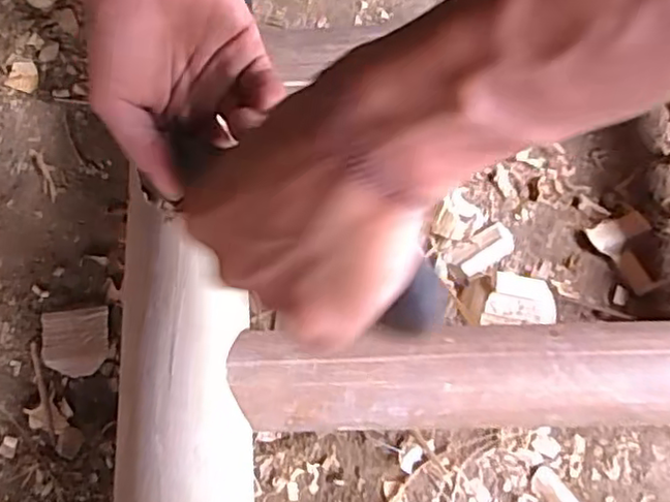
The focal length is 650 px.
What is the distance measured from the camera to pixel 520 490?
0.439 metres

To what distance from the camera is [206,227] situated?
9.95 inches

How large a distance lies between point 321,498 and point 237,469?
98 millimetres

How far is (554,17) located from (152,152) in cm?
19.5

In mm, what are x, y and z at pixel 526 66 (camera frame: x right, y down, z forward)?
(50, -51, 199)

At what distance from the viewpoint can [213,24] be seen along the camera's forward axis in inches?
12.50

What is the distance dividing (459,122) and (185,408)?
0.688ft

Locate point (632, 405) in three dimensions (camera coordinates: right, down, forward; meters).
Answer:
(0.153, 0.084, 0.400)

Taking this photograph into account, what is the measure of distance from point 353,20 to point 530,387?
33.0 cm

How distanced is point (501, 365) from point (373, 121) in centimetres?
21.3

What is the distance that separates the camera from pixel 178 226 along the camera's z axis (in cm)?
37.3

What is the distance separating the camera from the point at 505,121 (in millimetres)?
207

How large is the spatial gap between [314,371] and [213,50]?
17.9 centimetres

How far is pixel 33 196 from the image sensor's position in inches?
17.71

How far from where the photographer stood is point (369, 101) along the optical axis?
21.2 centimetres

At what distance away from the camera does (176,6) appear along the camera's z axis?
0.996 ft

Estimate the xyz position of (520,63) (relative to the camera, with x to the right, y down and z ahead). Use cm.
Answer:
(4.8, -5.2, 19.8)

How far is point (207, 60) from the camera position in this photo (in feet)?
1.082
